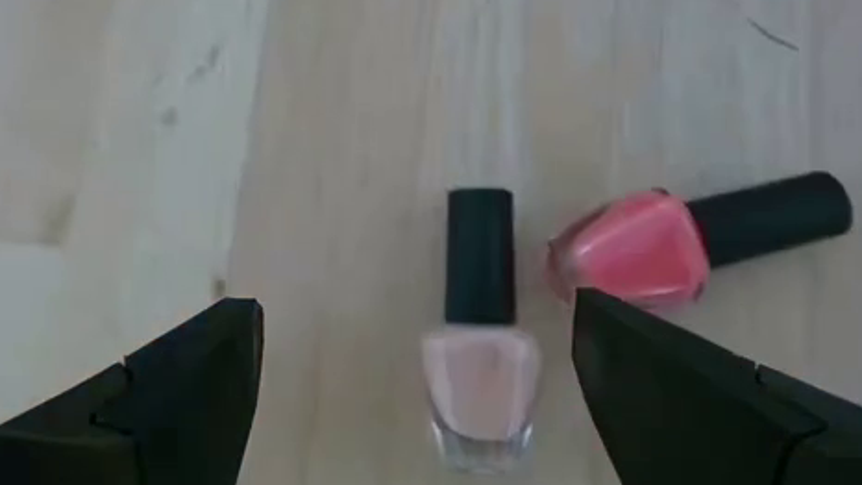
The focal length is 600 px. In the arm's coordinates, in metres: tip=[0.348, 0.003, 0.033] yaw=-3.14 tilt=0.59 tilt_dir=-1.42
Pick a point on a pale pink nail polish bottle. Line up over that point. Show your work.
Pale pink nail polish bottle: at (480, 365)
Going straight down, the gripper lands at: (417, 318)
Error right in the picture ≈ 0.013 m
Error up in the picture ≈ -0.011 m
Picture right, in the arm's axes = (cos(yaw), sin(yaw)) = (cos(-3.14), sin(-3.14)) = (-1.000, -0.002)
Picture up, in the arm's axes = (-sin(yaw), cos(yaw)) = (0.002, -1.000)
Move = error right × picture right + error up × picture up = 0.013 × (-1.000, -0.002) + (-0.011) × (0.002, -1.000) = (-0.013, 0.011) m
Goal = tip + move = (0.348, 0.003) + (-0.013, 0.011) = (0.335, 0.014) m
Length of the move = √((-0.013)² + 0.011²) = 0.017 m
Lined up before the move (within 0.02 m)? 0.017 < 0.02, so yes
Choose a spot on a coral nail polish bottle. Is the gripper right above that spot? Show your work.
Coral nail polish bottle: at (653, 243)
Going straight down, the gripper lands at: (417, 318)
Error right in the picture ≈ 0.051 m
Error up in the picture ≈ 0.014 m
Picture right, in the arm's axes = (cos(yaw), sin(yaw)) = (cos(-3.14), sin(-3.14)) = (-1.000, -0.002)
Picture up, in the arm's axes = (-sin(yaw), cos(yaw)) = (0.002, -1.000)
Move = error right × picture right + error up × picture up = 0.051 × (-1.000, -0.002) + 0.014 × (0.002, -1.000) = (-0.051, -0.014) m
Goal = tip + move = (0.348, 0.003) + (-0.051, -0.014) = (0.297, -0.011) m
Length of the move = √((-0.051)² + (-0.014)²) = 0.053 m
Lined up (within 0.02 m)? 0.053 ≥ 0.02, so no
